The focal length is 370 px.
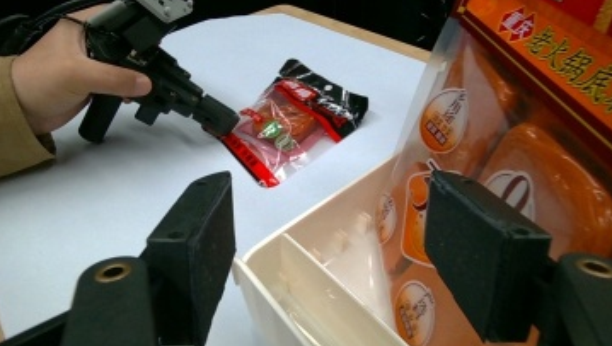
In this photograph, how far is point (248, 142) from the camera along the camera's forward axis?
1.150 feet

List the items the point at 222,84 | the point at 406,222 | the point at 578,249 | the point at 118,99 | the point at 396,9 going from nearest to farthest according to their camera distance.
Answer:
the point at 578,249
the point at 406,222
the point at 118,99
the point at 222,84
the point at 396,9

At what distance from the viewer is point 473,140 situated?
6.83 inches

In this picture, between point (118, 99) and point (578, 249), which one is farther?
point (118, 99)

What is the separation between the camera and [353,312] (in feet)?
0.631

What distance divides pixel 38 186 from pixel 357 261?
288 millimetres

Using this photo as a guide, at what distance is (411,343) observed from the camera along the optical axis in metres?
0.194

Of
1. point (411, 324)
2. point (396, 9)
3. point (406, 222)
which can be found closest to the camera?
point (411, 324)

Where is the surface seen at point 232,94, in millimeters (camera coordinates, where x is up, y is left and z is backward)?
(94, 88, -441)

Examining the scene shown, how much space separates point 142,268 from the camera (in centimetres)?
6.4

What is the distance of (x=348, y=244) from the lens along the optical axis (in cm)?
26.9

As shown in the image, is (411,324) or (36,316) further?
(36,316)

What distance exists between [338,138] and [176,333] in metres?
0.311

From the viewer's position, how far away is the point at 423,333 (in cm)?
18.6

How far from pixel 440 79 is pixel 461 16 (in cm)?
3.5

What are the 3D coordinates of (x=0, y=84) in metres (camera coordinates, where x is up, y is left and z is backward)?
(0.071, 0.243, -0.288)

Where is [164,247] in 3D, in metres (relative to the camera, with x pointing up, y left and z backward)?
(-0.014, 0.026, -0.067)

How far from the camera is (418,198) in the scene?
21.1 cm

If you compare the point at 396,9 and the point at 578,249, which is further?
the point at 396,9

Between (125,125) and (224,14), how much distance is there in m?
1.173

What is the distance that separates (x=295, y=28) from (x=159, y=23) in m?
0.337

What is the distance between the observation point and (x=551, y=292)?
2.64 inches

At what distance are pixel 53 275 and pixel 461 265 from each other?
0.920ft
